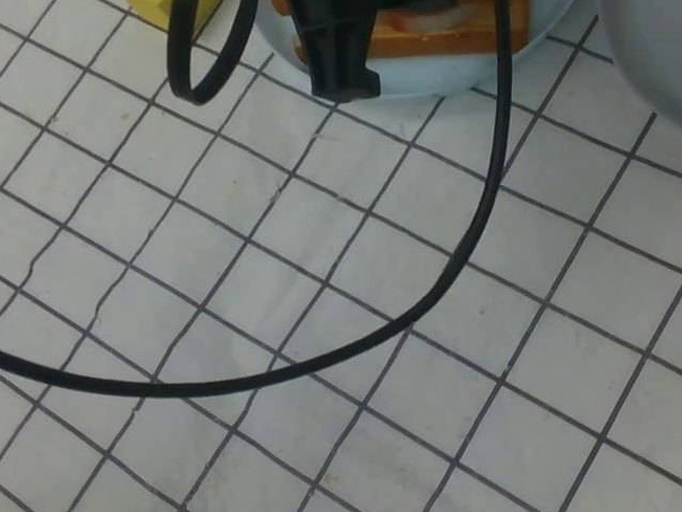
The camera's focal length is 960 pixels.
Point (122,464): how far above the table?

0.0 inches

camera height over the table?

16.2 inches

